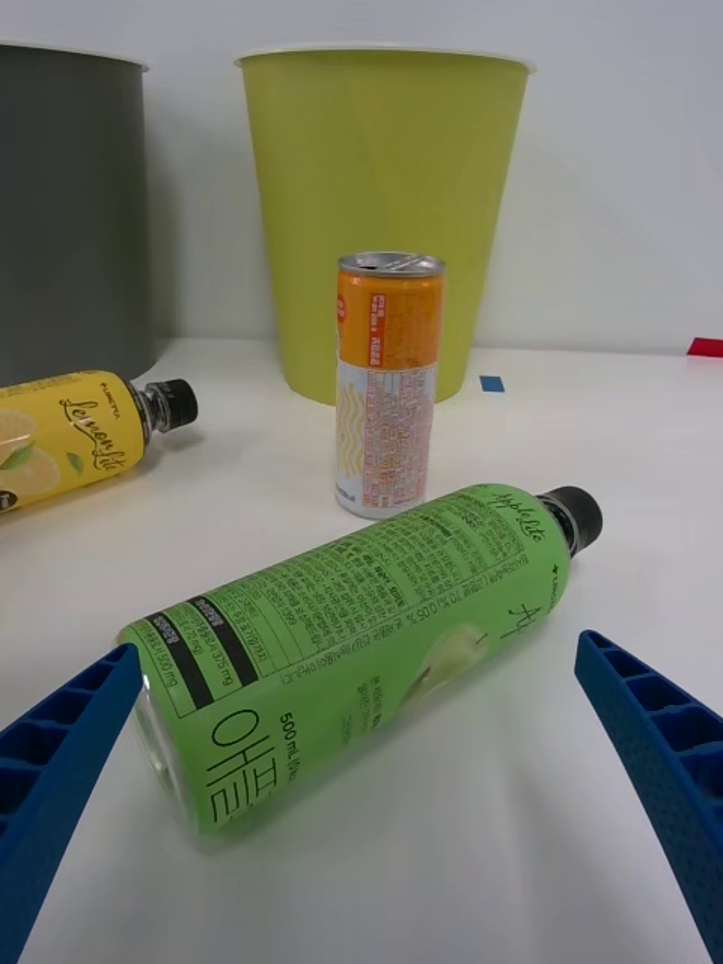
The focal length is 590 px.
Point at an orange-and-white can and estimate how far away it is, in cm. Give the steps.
Location: (387, 384)
Edge pixels: (336, 385), (435, 387)
Apparent span = √((435 - 336)² + (387 - 385)²) = 99 px
True span ≈ 5.0 cm
Depth = focal length × true span / apparent span = 590 × 5.0 / 99 = 29.8 cm
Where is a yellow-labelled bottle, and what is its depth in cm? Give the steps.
Location: (74, 436)
Edge pixels: (82, 373), (103, 480)
Apparent span = √((103 - 82)² + (480 - 373)²) = 109 px
True span ≈ 6.3 cm
Depth = focal length × true span / apparent span = 590 × 6.3 / 109 = 34.1 cm
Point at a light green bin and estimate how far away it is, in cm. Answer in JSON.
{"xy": [378, 211], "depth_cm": 37.7}
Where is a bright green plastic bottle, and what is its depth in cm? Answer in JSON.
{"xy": [363, 642], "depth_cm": 17.7}
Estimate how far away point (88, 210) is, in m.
0.41
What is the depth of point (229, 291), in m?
0.59
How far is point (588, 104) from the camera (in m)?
0.50
